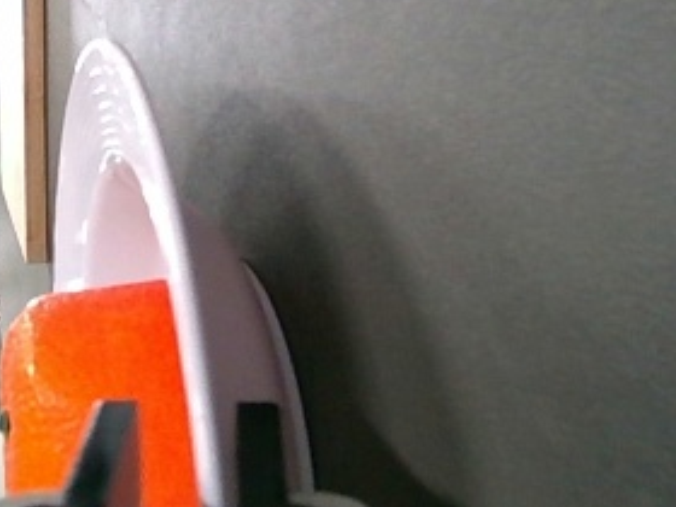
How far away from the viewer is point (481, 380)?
0.138 m

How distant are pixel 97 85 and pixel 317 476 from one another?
0.107 meters

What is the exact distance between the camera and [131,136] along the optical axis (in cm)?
20.7

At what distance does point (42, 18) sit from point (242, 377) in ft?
1.792

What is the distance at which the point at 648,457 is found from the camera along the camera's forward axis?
0.108 metres

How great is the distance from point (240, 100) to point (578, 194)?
0.427 feet

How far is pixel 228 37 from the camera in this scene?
0.235m

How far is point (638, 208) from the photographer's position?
0.106m

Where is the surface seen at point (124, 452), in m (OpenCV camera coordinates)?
(-0.034, 0.031, 0.149)

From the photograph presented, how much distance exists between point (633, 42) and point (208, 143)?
0.168 metres

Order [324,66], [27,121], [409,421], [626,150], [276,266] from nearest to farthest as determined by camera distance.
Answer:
[626,150]
[409,421]
[324,66]
[276,266]
[27,121]

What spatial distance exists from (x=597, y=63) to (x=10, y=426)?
0.160 m

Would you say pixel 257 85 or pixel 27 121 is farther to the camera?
pixel 27 121

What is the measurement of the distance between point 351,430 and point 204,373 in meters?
0.046

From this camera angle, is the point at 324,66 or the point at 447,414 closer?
the point at 447,414

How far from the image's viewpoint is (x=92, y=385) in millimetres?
201

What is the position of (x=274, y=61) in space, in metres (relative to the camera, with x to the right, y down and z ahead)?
(-0.014, -0.043, 0.206)

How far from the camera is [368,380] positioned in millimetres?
173

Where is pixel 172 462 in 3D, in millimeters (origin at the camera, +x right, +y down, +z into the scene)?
(-34, 43, 195)

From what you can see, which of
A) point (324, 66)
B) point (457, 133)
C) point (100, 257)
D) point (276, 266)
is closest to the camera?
point (457, 133)

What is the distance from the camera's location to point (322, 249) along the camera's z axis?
0.619ft

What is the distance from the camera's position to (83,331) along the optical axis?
20.9 centimetres

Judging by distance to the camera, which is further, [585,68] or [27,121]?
[27,121]
